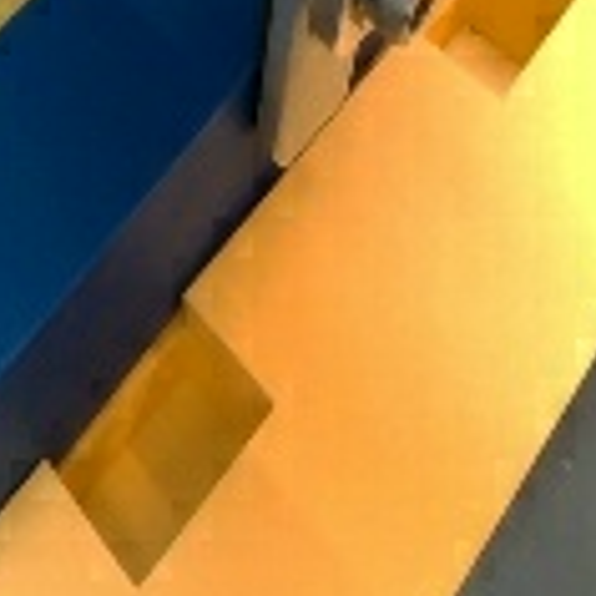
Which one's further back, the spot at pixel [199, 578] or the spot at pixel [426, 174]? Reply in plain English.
Looks like the spot at pixel [426, 174].
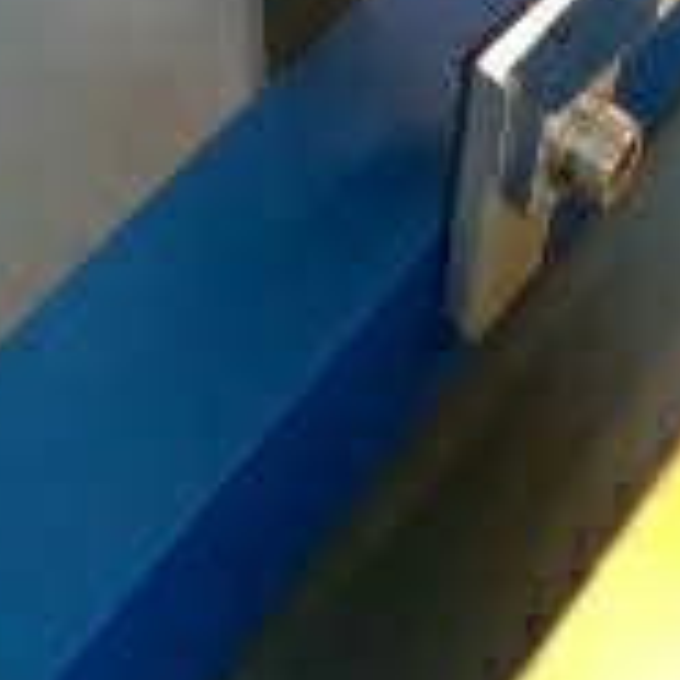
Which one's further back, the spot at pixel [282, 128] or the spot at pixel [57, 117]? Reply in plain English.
Looks like the spot at pixel [57, 117].
